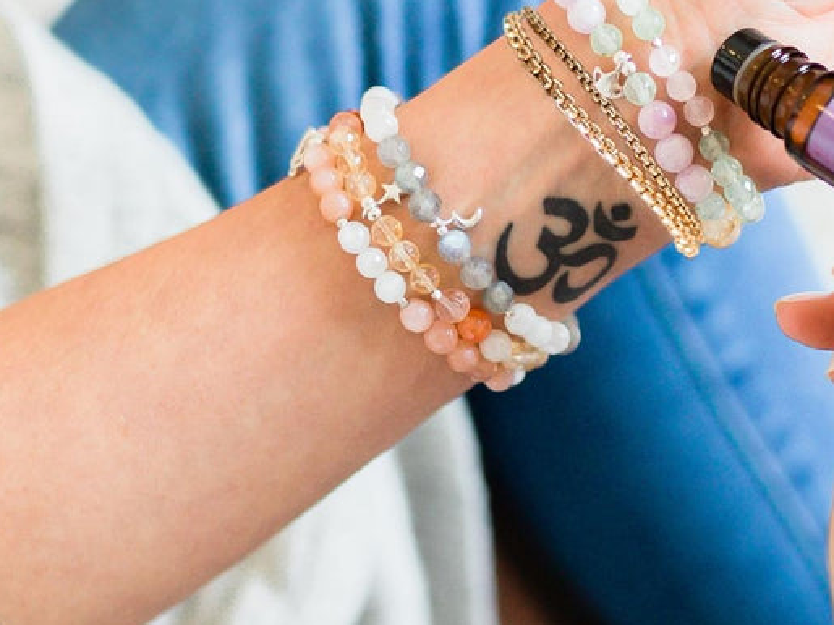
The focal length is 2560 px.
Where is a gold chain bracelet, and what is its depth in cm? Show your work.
Location: (593, 131)
Endpoints: (504, 17), (695, 255)
Span in the image = sqrt((695 - 504)^2 + (255 - 17)^2) = 305 px
Actual span ≈ 5.4 cm
Depth = focal length * actual span / span in the image = 2560 * 5.4 / 305 = 45.3 cm
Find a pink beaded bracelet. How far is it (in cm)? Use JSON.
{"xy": [653, 83], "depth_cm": 44.9}
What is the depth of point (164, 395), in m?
0.446
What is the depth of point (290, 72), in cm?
52.0
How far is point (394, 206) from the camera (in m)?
0.455
